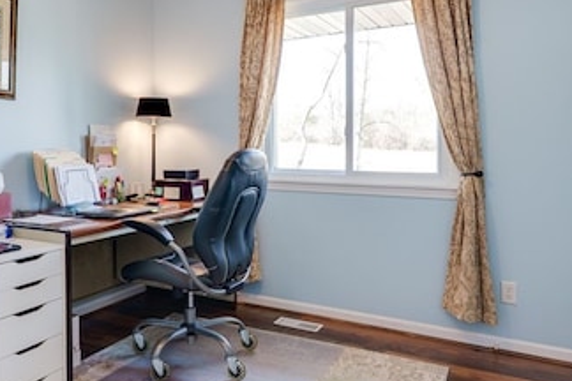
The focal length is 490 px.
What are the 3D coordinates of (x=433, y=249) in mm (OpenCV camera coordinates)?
(816, 319, 3083)

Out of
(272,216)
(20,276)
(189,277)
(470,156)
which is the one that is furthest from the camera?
(272,216)

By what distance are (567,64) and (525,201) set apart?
745 millimetres

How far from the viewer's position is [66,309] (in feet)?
6.82

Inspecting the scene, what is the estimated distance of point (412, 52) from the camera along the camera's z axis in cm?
308

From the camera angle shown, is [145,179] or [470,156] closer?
[470,156]

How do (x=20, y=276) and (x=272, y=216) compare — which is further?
(x=272, y=216)

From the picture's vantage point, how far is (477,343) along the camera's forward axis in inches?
120

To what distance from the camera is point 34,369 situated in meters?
1.94

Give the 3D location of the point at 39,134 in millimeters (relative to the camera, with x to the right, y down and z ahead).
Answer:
(-1501, -334, 2770)

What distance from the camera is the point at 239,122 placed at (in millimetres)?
3429

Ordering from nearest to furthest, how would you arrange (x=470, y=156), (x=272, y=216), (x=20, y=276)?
(x=20, y=276) < (x=470, y=156) < (x=272, y=216)

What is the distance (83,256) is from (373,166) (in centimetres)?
196

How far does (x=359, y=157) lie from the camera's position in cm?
326

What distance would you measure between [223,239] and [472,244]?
138 centimetres

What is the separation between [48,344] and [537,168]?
257cm

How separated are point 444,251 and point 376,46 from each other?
129 cm

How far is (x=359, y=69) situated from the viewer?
3.20 m

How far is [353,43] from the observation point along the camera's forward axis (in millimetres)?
3190

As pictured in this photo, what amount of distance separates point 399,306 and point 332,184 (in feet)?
2.67

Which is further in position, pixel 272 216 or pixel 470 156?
pixel 272 216

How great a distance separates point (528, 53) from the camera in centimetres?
281

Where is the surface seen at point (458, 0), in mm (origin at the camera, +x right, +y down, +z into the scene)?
(933, -1065, 2818)
